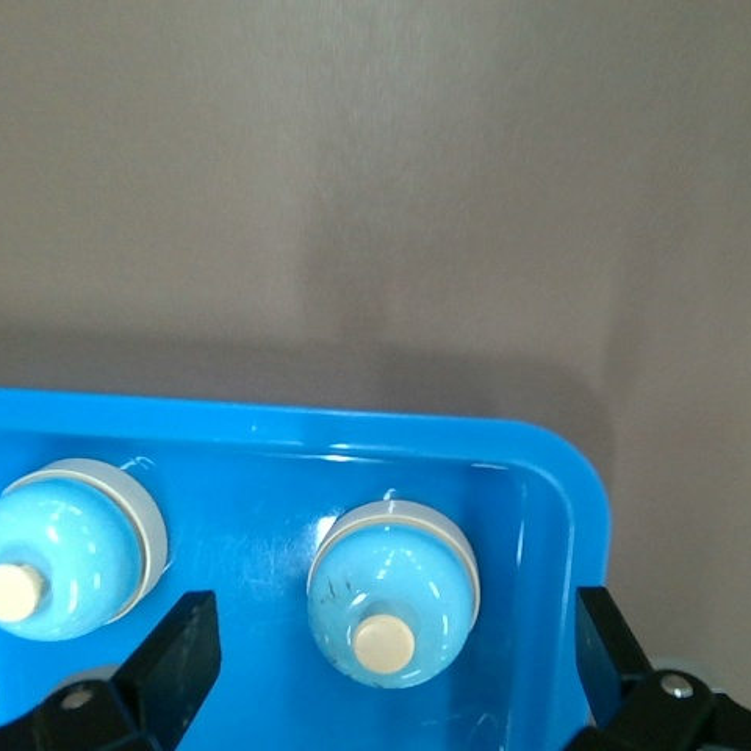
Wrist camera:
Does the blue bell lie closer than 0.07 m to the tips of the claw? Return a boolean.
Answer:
True
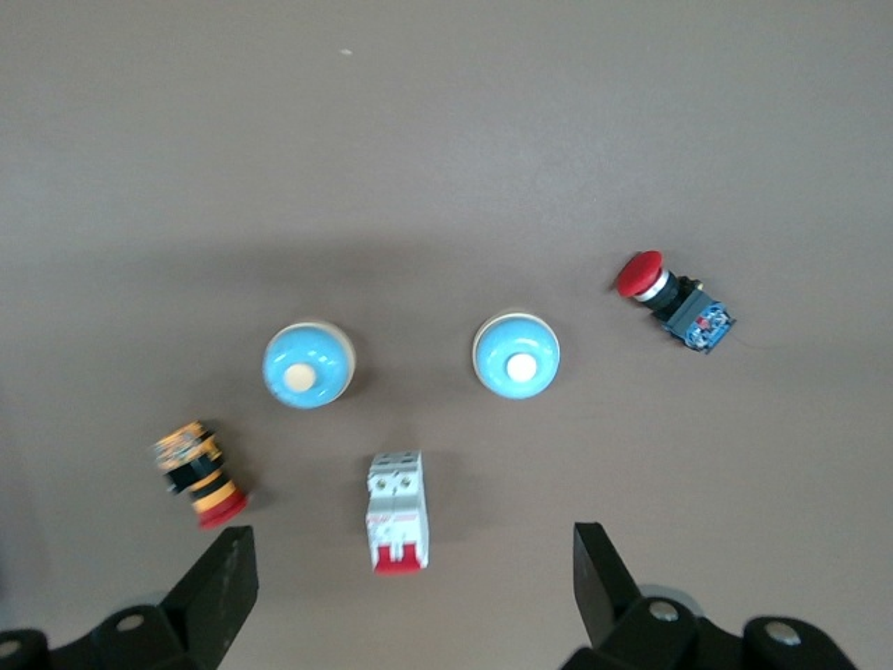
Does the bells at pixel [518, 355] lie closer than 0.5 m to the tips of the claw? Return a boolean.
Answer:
True
